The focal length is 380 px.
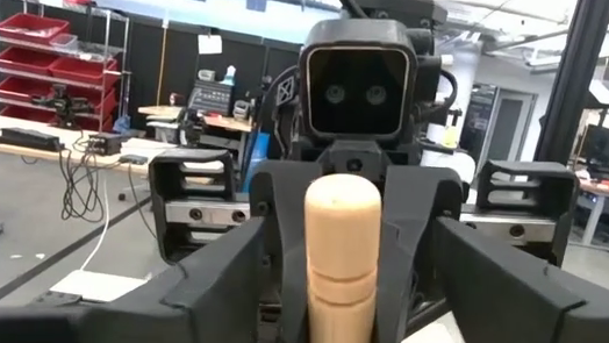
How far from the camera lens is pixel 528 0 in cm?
411.3

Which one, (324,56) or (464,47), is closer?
(324,56)

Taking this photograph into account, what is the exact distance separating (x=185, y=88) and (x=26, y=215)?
2404 millimetres

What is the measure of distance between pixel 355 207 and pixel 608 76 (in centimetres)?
619.4

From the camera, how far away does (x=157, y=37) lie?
4.721 metres

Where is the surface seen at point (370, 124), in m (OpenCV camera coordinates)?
(0.031, -0.022, 0.174)

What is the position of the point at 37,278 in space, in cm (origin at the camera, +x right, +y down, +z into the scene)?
(-153.0, 61.4, 219.5)

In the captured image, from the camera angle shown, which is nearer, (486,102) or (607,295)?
(607,295)

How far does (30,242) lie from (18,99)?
91.10 inches

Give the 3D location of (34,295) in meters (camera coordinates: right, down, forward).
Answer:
(-1.438, 0.663, 2.037)

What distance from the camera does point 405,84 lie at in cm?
16.1

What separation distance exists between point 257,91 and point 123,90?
5.376 ft

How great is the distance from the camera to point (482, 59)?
487.3 cm

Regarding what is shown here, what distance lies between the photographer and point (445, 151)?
12.184 feet

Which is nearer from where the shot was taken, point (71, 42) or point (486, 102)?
point (71, 42)

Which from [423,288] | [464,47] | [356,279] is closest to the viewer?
[356,279]

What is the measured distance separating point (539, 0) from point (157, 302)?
5220 millimetres

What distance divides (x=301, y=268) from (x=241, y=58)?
5000mm

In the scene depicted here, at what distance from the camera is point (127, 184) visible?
3.850 m

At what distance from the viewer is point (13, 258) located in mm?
2356

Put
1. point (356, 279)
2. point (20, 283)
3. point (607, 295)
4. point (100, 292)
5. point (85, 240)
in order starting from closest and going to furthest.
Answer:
point (607, 295), point (356, 279), point (100, 292), point (20, 283), point (85, 240)

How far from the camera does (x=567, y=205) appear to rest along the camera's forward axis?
0.155 m

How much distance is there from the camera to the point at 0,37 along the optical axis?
13.542 ft
